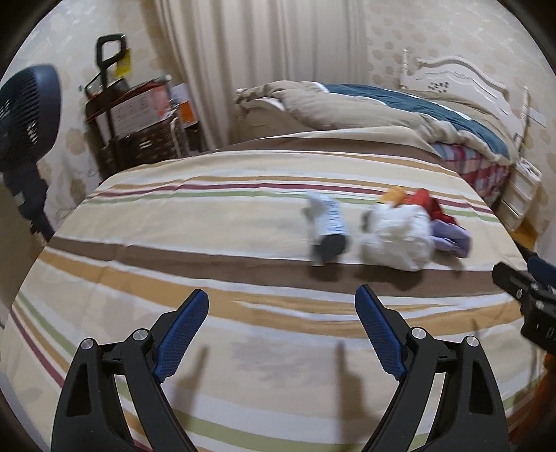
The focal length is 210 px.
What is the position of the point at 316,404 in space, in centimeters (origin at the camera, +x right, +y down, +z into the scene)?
(2.2, 10.2, 9.6)

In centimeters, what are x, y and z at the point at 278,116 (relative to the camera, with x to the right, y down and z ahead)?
(-0.4, -48.7, 79.3)

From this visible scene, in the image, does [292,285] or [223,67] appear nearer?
[292,285]

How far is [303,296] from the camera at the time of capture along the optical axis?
0.15 m

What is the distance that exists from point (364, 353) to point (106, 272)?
25.9cm

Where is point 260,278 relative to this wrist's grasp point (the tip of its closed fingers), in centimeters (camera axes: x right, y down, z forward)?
(-1.5, 0.2, 3.8)

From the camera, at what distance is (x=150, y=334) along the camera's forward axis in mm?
67

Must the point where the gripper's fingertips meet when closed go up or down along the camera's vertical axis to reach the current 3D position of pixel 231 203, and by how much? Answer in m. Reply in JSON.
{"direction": "up", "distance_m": 0.070}

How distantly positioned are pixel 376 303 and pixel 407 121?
515 millimetres

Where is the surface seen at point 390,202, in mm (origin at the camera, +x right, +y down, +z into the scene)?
(114, -32, 197)

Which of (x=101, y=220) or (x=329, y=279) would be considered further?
(x=101, y=220)

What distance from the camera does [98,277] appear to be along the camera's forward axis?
0.562 feet

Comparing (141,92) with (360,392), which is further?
(141,92)

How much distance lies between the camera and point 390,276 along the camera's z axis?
159 mm

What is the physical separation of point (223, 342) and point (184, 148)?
1288 mm

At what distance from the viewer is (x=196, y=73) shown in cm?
131.1

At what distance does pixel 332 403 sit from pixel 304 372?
28mm

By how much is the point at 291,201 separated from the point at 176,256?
0.459ft

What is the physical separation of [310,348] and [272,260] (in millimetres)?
82

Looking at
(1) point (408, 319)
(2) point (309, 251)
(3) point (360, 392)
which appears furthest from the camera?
(2) point (309, 251)

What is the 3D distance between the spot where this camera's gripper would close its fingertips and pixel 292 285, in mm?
34

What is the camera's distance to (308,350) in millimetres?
124

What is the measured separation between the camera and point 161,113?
83.6 cm

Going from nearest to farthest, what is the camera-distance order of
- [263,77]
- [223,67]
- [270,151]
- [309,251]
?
[309,251]
[270,151]
[223,67]
[263,77]

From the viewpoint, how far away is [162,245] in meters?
0.20

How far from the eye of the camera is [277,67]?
1.50 meters

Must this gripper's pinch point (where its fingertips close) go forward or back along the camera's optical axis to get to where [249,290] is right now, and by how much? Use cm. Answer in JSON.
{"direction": "forward", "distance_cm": 3.0}
